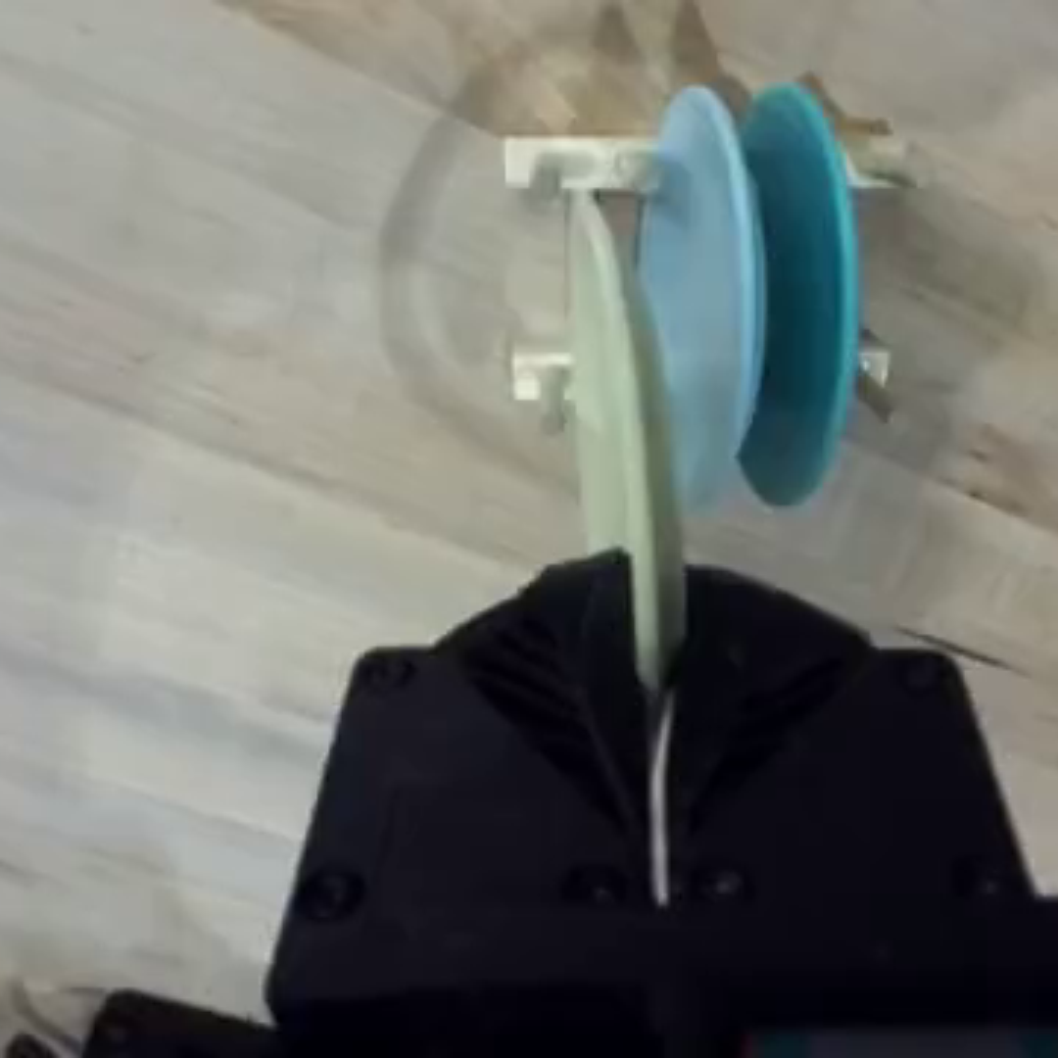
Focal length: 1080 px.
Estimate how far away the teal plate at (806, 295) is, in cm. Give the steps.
True span ≈ 10.3 cm
Edge pixels: (799, 86), (799, 501)
Span in the image = 501 - 86 = 415 px
Depth = focal length × true span / span in the image = 1080 × 10.3 / 415 = 26.8 cm
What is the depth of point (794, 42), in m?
0.336
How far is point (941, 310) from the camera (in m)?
0.371
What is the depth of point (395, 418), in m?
0.371
